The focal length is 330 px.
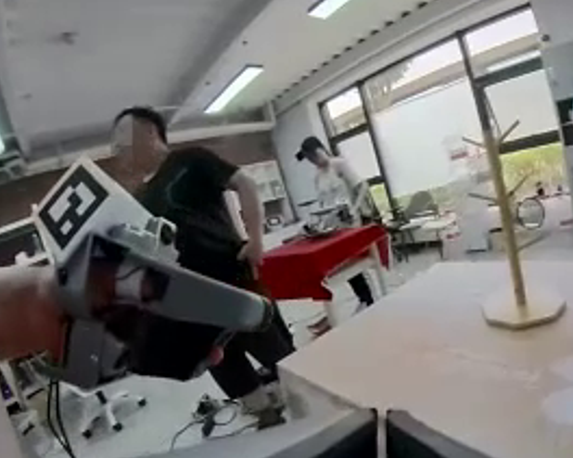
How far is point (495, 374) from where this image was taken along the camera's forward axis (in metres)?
0.367

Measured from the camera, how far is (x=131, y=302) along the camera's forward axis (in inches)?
8.98

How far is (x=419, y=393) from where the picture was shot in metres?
0.406

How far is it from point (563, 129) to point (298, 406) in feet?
10.065

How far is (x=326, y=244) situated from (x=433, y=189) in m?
2.658

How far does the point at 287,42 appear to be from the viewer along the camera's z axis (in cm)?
375.5

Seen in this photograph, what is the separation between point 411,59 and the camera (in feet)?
12.837

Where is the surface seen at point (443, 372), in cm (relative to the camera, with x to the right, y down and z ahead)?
(22.8, 21.9, 42.7)

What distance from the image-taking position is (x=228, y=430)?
1724 mm

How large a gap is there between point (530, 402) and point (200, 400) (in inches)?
83.75

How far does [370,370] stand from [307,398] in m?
0.160

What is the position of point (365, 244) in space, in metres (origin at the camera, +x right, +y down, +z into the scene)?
(0.510, 0.097, 2.109)

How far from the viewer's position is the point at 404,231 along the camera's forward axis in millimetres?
3903

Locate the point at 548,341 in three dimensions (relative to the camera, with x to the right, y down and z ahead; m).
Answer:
(0.385, 0.172, 0.372)

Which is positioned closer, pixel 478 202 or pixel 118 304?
pixel 118 304

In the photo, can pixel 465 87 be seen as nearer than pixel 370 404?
No

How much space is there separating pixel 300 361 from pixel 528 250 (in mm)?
2765

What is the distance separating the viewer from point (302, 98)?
531.9 centimetres

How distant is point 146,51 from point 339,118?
299.3cm

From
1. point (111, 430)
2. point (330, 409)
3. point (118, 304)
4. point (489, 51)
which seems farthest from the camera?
point (489, 51)

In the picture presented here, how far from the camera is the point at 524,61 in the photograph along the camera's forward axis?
2772 millimetres

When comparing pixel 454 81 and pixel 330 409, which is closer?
pixel 330 409

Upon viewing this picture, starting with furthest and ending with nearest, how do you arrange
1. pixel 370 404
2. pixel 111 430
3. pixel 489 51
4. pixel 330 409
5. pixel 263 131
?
pixel 263 131, pixel 489 51, pixel 111 430, pixel 330 409, pixel 370 404
